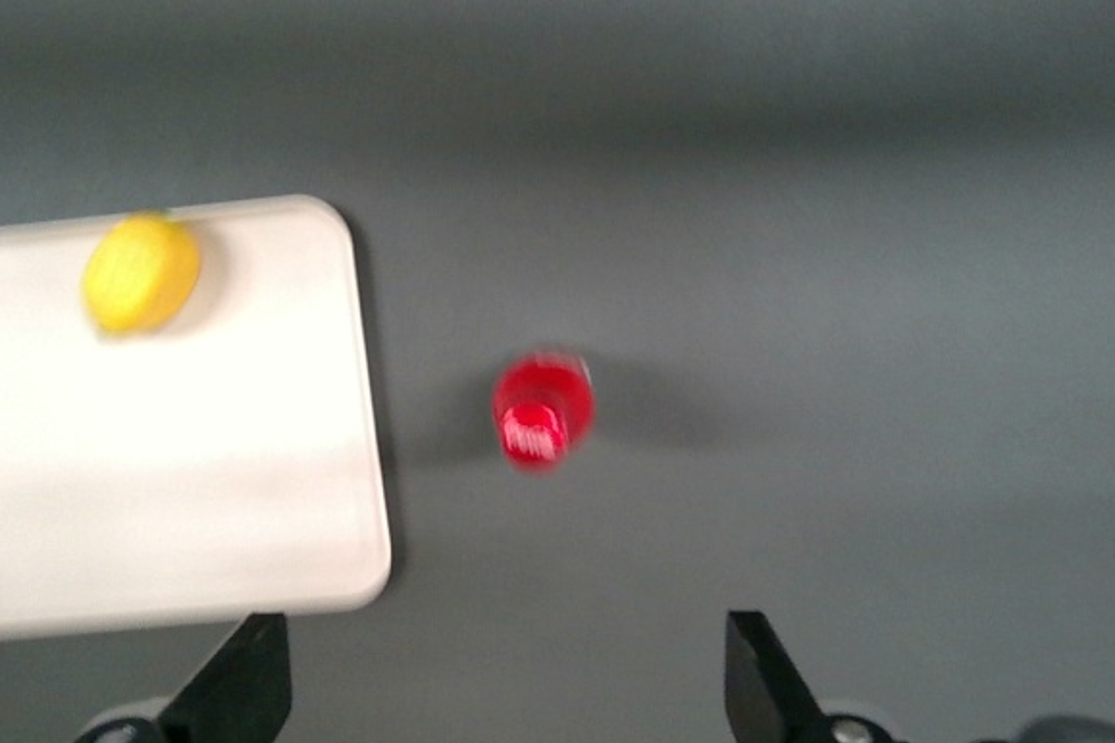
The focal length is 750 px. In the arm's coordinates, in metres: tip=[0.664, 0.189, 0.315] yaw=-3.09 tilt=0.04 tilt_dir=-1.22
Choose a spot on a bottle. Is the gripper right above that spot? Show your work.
Bottle: pixel (534, 407)
Where the gripper would land: (531, 459)
Gap right in the picture ≈ 0.002 m
Gap up in the picture ≈ 0.023 m
Picture right, in the arm's axes = (cos(yaw), sin(yaw)) = (cos(-3.09), sin(-3.09)) = (-0.999, -0.052)
Picture up, in the arm's axes = (-sin(yaw), cos(yaw)) = (0.052, -0.999)
Move = gap right * picture right + gap up * picture up = 0.002 * (-0.999, -0.052) + 0.023 * (0.052, -0.999) = (-0.001, -0.023) m
Target = tip + move = (0.664, 0.189) + (-0.001, -0.023) = (0.663, 0.166) m
Distance to move = sqrt((-0.001)^2 + (-0.023)^2) = 0.023 m
Lined up (within 0.02 m)? 0.023 >= 0.02, so no
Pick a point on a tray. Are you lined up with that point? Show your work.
Tray: pixel (180, 474)
Where the gripper would land: (531, 459)
Gap right in the picture ≈ -0.233 m
Gap up in the picture ≈ -0.037 m
Picture right, in the arm's axes = (cos(yaw), sin(yaw)) = (cos(-3.09), sin(-3.09)) = (-0.999, -0.052)
Picture up, in the arm's axes = (-sin(yaw), cos(yaw)) = (0.052, -0.999)
Move = gap right * picture right + gap up * picture up = -0.233 * (-0.999, -0.052) + (-0.037) * (0.052, -0.999) = (0.231, 0.049) m
Target = tip + move = (0.664, 0.189) + (0.231, 0.049) = (0.895, 0.238) m
Distance to move = sqrt(0.231^2 + 0.049^2) = 0.236 m
Lined up (within 0.02 m)? 0.236 >= 0.02, so no
